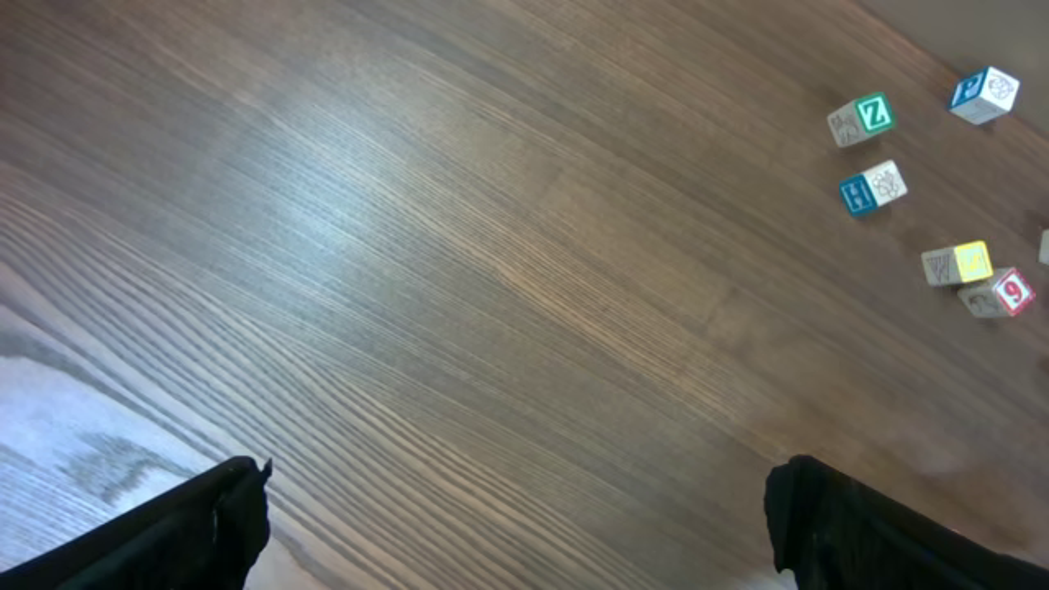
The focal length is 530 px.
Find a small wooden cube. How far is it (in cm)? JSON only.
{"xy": [995, 297], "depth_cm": 42.7}
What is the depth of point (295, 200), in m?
0.39
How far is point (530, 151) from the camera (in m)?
0.42
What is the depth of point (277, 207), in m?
0.39
